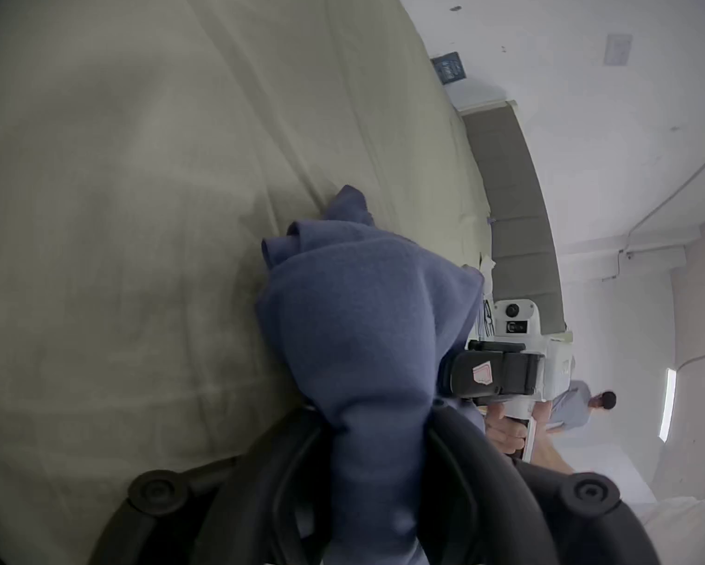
Operator: Work out how far the spot at (284, 114) is from the camera's viewpoint. Answer in a sentence.
Robot: The picture puts the spot at (284, 114) at a depth of 4.0 inches.
Operator: In this picture, how far from the camera is the spot at (357, 463)? Answer in a sentence.
Robot: The spot at (357, 463) appears at a camera distance of 2.6 inches.
Operator: Can you measure the spot at (357, 463) to the spot at (553, 100)? Answer in a sentence.
Robot: The segment joining the spot at (357, 463) and the spot at (553, 100) has a length of 64.3 inches.
